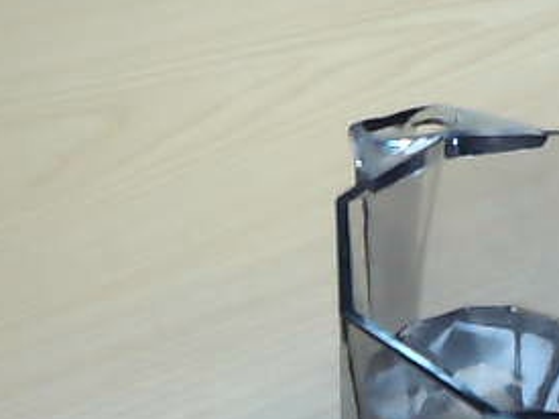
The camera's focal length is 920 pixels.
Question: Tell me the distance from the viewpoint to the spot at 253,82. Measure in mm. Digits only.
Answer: 414

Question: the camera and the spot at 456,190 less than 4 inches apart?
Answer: No

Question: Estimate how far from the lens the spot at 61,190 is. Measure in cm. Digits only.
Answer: 35.7

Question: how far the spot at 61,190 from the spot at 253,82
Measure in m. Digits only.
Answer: 0.104

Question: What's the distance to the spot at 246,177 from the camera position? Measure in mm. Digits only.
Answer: 359

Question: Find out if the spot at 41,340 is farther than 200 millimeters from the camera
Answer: Yes

